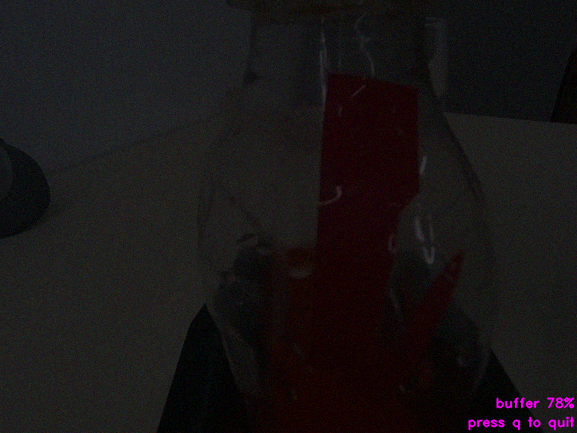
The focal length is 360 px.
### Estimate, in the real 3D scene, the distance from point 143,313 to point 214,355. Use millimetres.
239

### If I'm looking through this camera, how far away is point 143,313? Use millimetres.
275

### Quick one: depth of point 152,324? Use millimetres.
265

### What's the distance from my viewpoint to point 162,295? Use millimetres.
289

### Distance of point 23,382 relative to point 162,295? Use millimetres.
103

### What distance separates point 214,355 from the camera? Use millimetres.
63

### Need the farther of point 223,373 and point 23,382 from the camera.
point 23,382

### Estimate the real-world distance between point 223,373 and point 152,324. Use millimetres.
227

